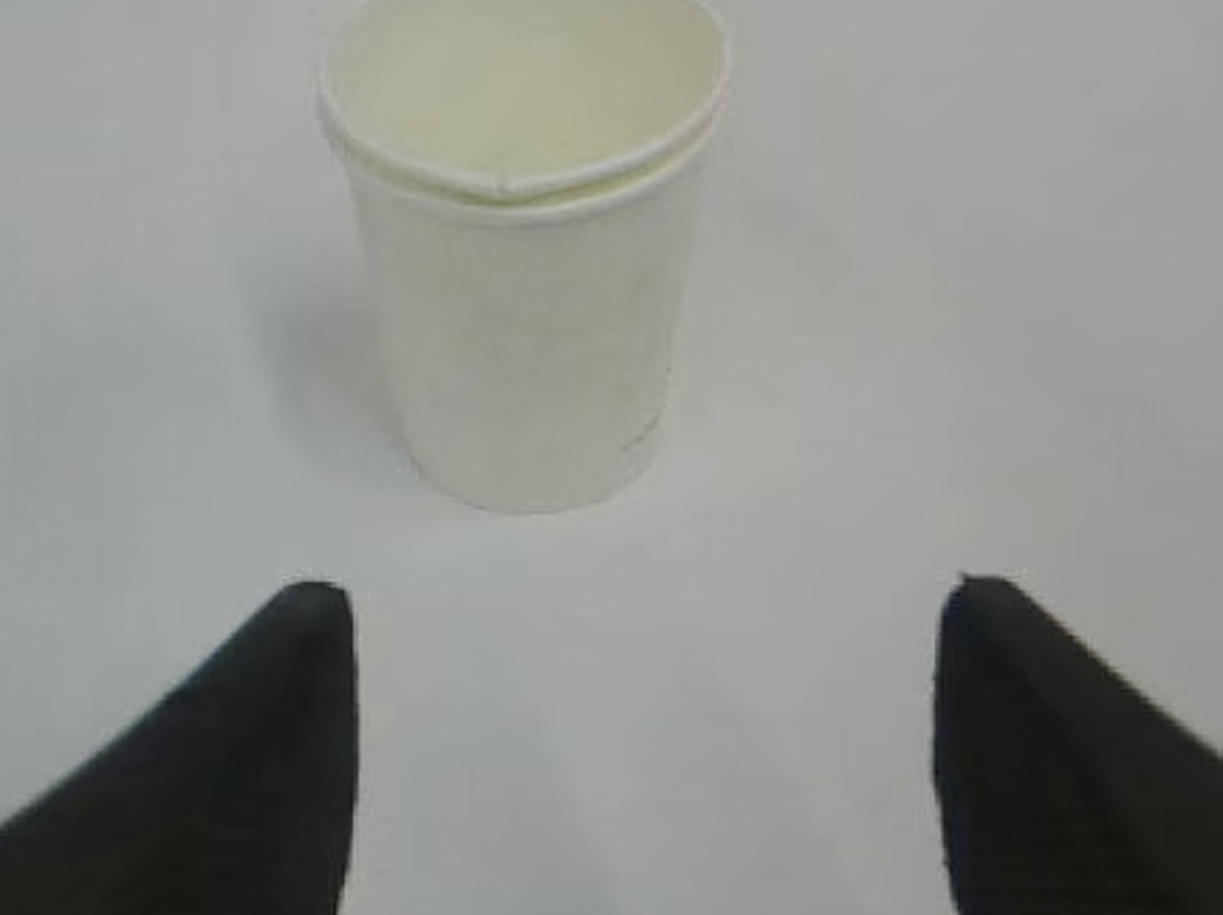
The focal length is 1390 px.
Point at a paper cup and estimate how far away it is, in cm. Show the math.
Pixel: (518, 103)
Opposite edges: (356, 199), (687, 260)
Apparent size = √((687 - 356)² + (260 - 199)²) = 337 px
Actual size ≈ 5.9 cm
Depth = focal length × actual size / apparent size = 1390 × 5.9 / 337 = 24.3 cm
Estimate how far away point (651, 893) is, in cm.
20.8
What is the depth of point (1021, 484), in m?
0.27
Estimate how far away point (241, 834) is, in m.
0.09
